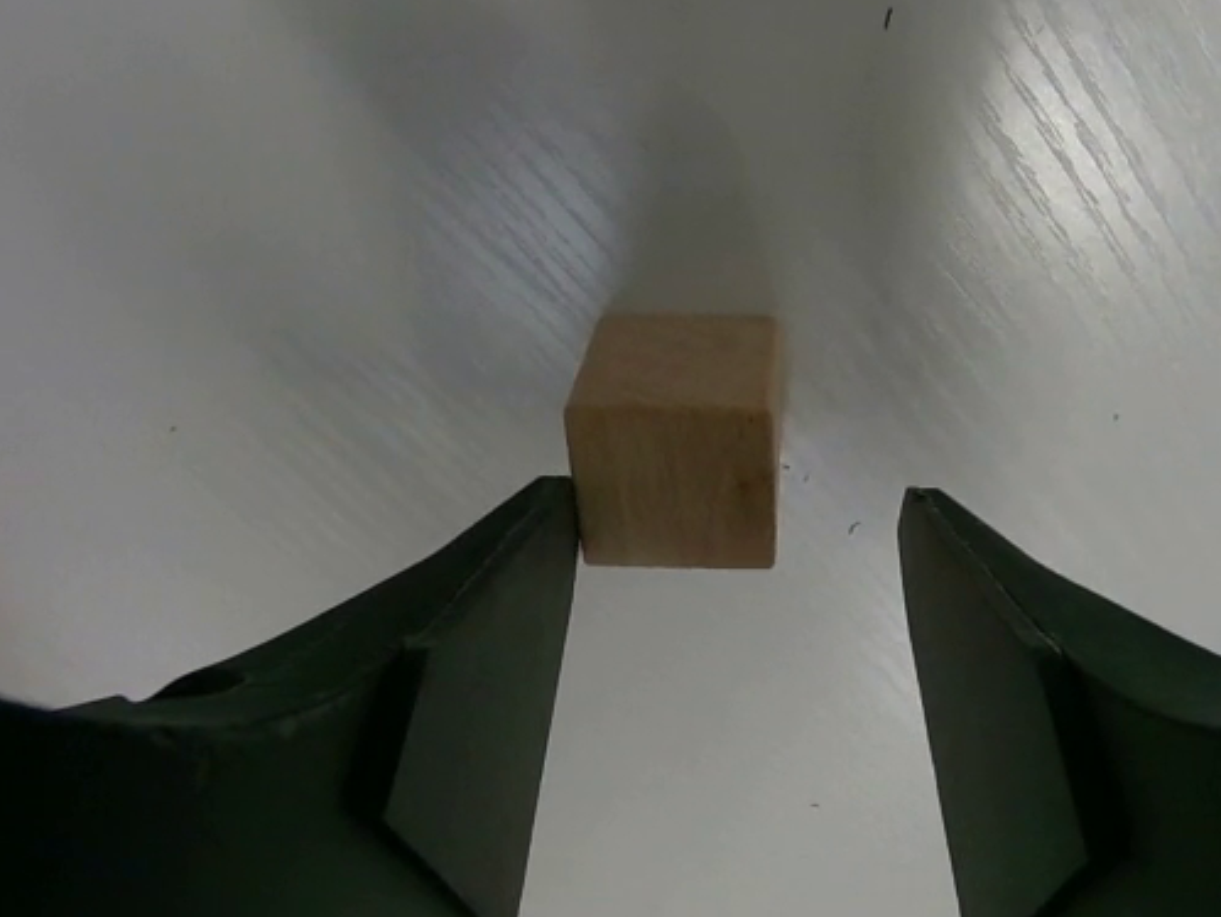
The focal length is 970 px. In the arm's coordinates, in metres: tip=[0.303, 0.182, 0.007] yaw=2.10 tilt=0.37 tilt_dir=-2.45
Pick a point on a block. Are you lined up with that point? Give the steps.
Block: pixel (677, 395)
Where the gripper would land: (730, 500)
Error right in the picture ≈ -0.008 m
Error up in the picture ≈ 0.021 m
Picture right, in the arm's axes = (cos(yaw), sin(yaw)) = (cos(2.10), sin(2.10)) = (-0.505, 0.863)
Picture up, in the arm's axes = (-sin(yaw), cos(yaw)) = (-0.863, -0.505)
Move = error right * picture right + error up * picture up = -0.008 * (-0.505, 0.863) + 0.021 * (-0.863, -0.505) = (-0.014, -0.018) m
New position = tip + move = (0.303, 0.182) + (-0.014, -0.018) = (0.289, 0.164) m
Length of the move = sqrt((-0.014)^2 + (-0.018)^2) = 0.023 m
Lined up (within 0.02 m)? 0.023 >= 0.02, so no
